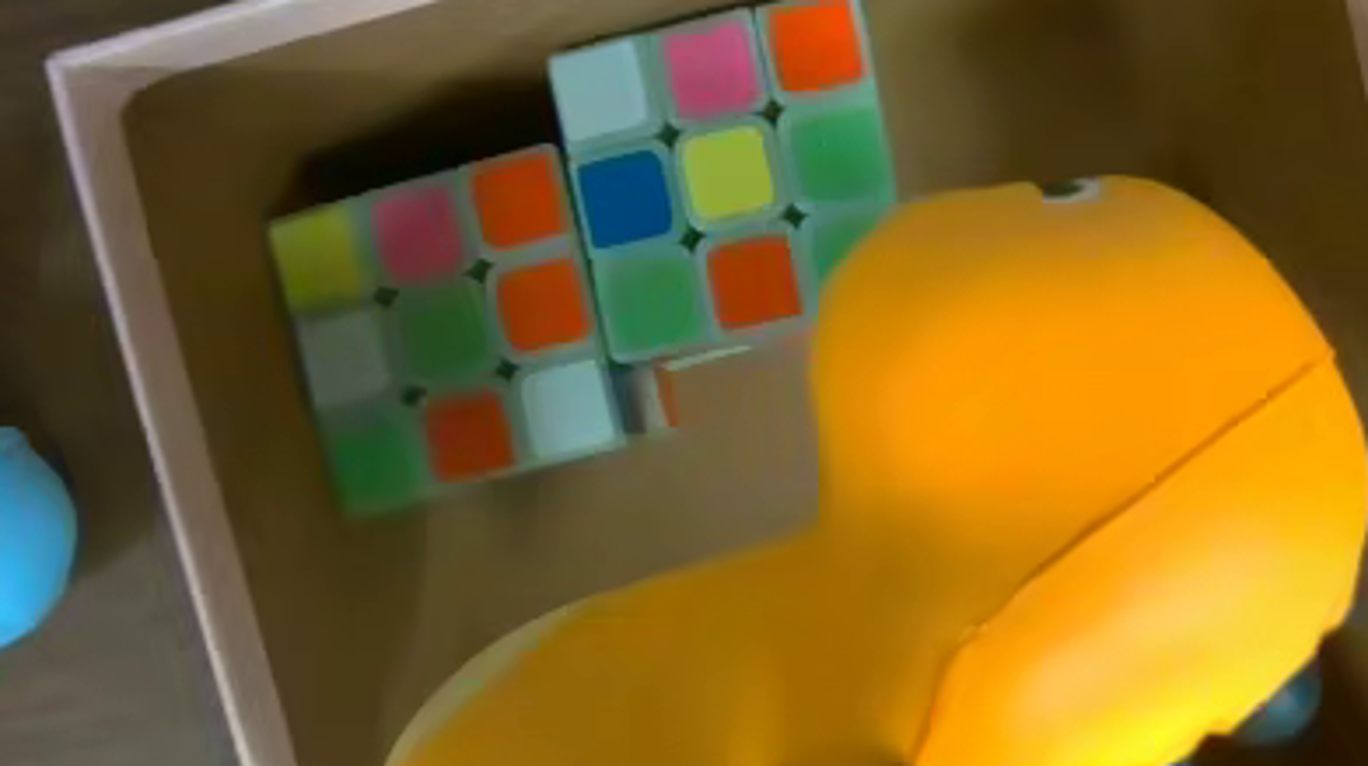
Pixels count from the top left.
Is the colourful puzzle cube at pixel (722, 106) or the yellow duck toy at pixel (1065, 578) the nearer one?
The yellow duck toy.
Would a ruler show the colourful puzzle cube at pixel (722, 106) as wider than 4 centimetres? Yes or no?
Yes.
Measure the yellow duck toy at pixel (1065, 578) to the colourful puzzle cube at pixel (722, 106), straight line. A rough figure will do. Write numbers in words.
Thirteen centimetres.
